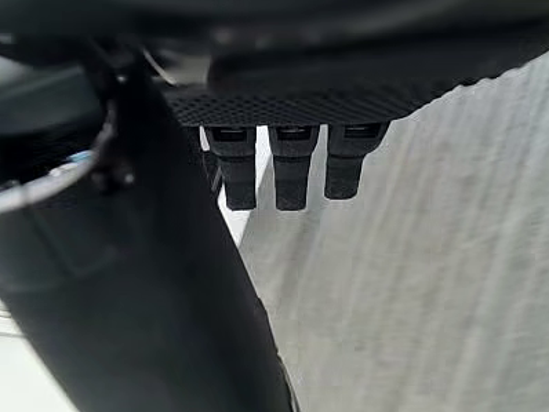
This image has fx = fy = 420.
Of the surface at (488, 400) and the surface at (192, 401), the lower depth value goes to the surface at (192, 401).
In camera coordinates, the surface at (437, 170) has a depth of 83.1 centimetres.
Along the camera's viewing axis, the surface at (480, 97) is 81.3 centimetres out.
